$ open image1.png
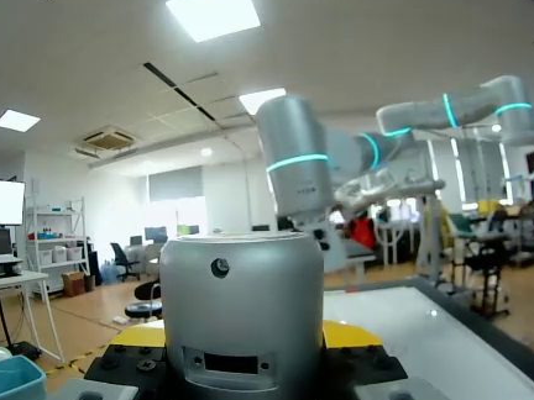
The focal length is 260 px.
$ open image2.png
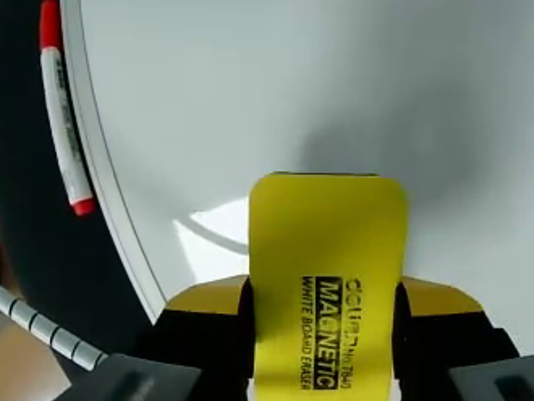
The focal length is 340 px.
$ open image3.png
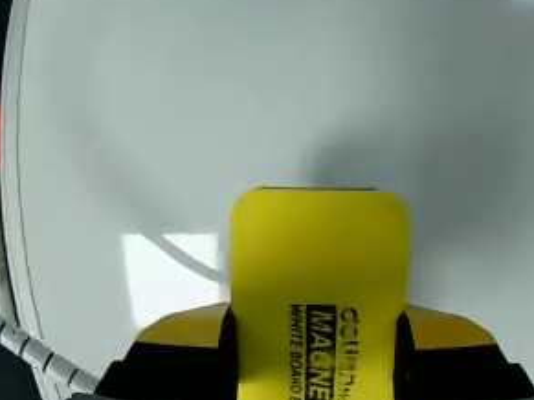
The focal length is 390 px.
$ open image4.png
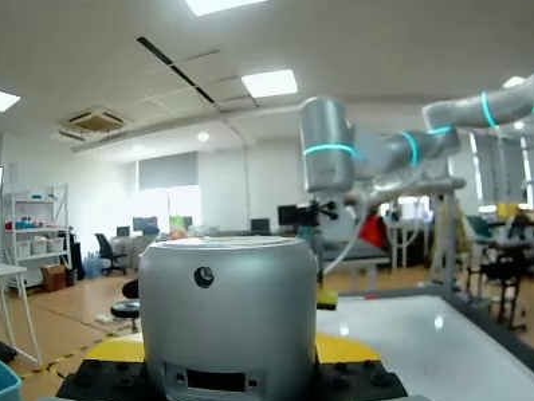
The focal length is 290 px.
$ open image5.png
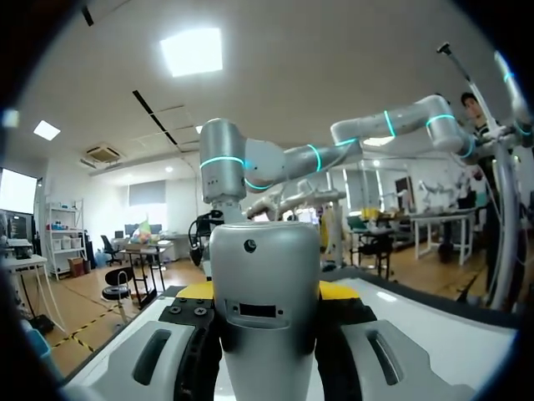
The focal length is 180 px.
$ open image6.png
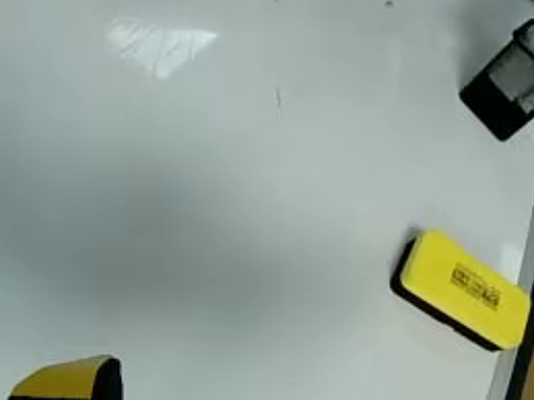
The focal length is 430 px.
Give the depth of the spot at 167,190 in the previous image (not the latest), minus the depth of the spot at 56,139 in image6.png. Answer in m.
4.10 m
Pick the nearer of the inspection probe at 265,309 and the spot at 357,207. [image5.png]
the inspection probe at 265,309
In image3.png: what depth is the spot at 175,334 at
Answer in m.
0.09 m
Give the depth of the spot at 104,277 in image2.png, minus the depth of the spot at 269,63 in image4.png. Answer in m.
-2.66 m
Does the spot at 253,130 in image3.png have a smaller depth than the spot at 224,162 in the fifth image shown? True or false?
true
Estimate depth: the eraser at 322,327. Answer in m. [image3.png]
0.09 m
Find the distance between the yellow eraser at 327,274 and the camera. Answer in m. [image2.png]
0.09 m
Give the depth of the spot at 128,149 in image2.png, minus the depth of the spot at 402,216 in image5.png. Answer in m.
-3.00 m
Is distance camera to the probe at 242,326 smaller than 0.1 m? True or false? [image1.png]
true
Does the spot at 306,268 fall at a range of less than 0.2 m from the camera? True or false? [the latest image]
false
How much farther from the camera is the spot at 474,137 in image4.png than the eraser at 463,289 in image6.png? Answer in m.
4.24 m
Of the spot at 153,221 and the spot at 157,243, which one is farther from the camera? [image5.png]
the spot at 153,221
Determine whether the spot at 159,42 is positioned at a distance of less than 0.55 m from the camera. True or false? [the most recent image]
true
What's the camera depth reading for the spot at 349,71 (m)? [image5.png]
1.56 m
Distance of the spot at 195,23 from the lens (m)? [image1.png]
1.67 m
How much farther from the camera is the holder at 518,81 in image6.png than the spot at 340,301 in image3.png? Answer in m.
0.26 m
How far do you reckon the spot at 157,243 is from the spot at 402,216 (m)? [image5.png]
4.57 m
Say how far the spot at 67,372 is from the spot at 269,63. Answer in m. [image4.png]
3.37 m
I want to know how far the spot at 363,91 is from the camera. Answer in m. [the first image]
3.21 m
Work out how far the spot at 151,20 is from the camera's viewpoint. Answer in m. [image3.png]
0.18 m
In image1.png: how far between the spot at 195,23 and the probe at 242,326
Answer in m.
2.23 m
